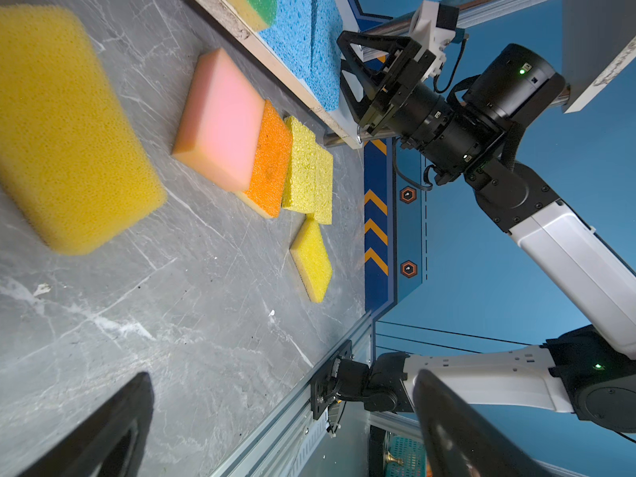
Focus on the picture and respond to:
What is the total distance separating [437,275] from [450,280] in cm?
3.3

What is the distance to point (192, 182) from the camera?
0.23 metres

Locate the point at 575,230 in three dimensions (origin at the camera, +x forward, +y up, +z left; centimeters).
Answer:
(31.6, 0.8, -26.4)

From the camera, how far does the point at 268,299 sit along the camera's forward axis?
0.35 metres

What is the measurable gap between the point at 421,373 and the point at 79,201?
0.600 ft

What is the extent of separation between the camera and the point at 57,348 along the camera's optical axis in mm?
143

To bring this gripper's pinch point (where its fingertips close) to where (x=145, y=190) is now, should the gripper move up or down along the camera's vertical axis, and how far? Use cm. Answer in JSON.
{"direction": "up", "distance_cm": 8.0}

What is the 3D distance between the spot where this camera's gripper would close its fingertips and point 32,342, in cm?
15.4

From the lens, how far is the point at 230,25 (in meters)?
0.20

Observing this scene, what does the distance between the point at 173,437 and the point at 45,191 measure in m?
0.21

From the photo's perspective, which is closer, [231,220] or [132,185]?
[132,185]

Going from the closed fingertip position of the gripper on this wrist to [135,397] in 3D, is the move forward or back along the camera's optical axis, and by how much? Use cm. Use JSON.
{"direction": "back", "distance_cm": 1.7}

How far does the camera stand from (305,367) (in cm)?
44.9

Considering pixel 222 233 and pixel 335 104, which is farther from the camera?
pixel 335 104

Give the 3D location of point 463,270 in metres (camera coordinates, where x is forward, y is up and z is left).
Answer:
(0.752, -0.077, -0.371)

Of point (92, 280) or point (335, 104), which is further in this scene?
point (335, 104)

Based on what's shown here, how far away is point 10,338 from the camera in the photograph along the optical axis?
0.12 m

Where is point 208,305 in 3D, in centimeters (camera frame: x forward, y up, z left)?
(25.3, -6.2, 10.9)

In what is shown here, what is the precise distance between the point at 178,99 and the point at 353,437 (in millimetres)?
765

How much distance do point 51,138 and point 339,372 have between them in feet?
1.74

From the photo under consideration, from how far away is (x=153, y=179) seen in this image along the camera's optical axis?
0.17 m

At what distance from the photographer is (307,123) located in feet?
1.46

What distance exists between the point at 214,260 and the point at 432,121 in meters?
0.29

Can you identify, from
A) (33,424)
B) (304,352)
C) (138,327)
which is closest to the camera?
(33,424)

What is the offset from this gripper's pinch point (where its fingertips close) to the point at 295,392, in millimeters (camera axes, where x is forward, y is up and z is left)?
(321, -173, 25)

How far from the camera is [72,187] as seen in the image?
0.426 ft

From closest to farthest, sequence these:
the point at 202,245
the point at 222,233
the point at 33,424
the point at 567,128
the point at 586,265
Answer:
1. the point at 33,424
2. the point at 202,245
3. the point at 222,233
4. the point at 586,265
5. the point at 567,128
